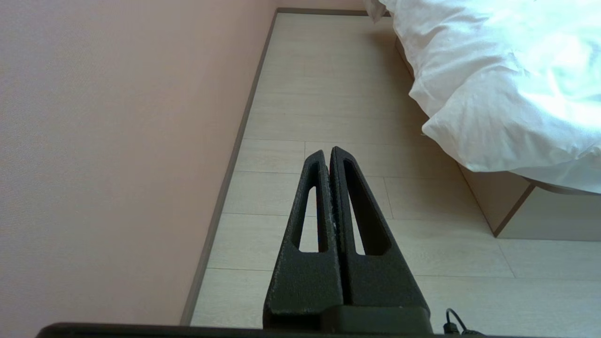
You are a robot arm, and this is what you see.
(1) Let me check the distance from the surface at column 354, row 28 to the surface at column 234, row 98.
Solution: 5.0 feet.
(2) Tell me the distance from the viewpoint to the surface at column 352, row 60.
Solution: 6.1 feet.
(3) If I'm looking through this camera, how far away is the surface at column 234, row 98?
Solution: 3.7 feet.
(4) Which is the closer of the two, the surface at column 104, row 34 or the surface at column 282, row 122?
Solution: The surface at column 104, row 34.
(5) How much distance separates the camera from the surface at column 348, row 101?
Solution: 4.9 feet.
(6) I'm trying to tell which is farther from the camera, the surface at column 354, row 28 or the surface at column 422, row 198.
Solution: The surface at column 354, row 28.
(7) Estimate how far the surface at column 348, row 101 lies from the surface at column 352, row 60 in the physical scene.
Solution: 1.6 feet.
